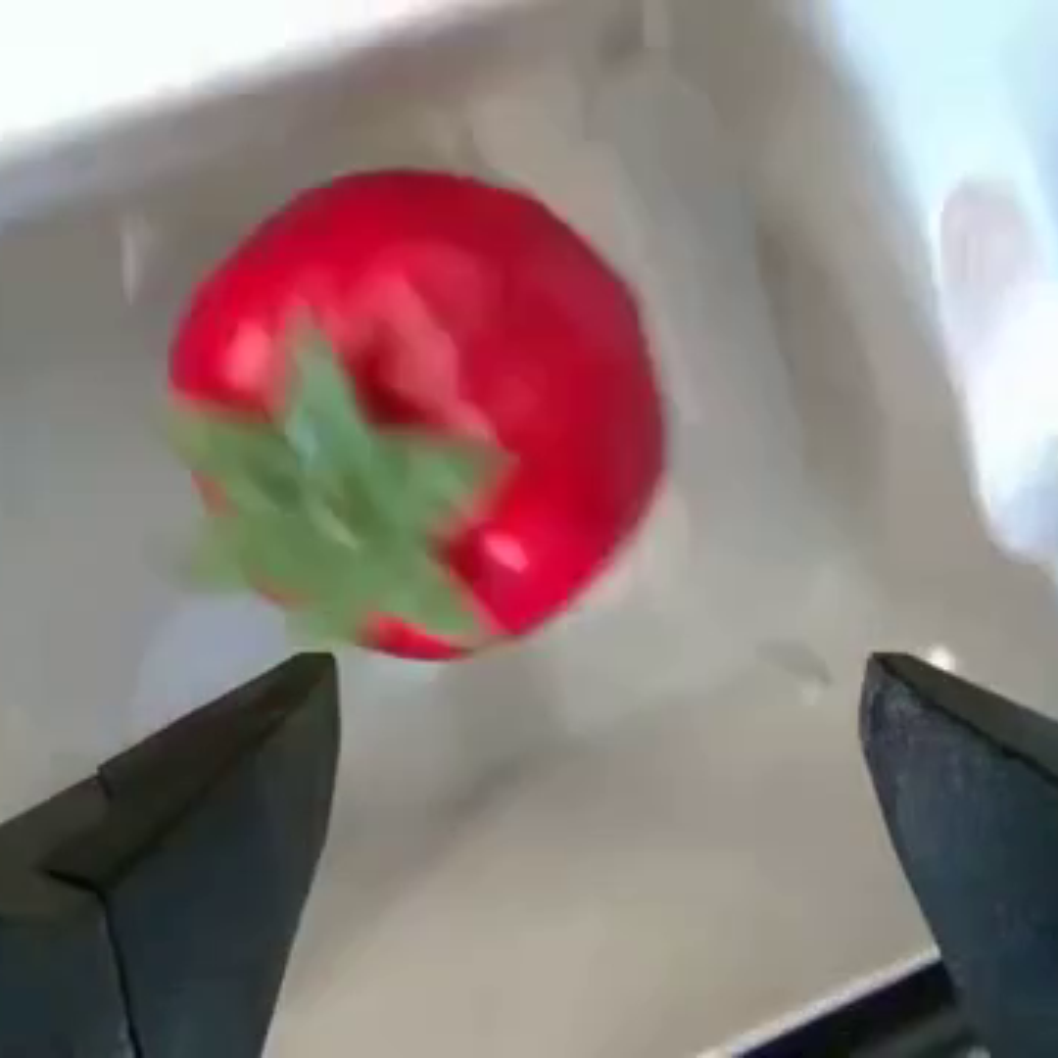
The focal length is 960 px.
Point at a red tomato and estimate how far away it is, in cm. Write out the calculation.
Pixel: (471, 310)
Endpoints: (260, 226), (643, 513)
Span in the image = √((643 - 260)² + (513 - 226)²) = 479 px
Actual span ≈ 6.1 cm
Depth = focal length · actual span / span in the image = 960 · 6.1 / 479 = 12.2 cm
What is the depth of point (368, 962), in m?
0.168
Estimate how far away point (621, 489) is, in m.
0.121
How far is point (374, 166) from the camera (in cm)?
16.6
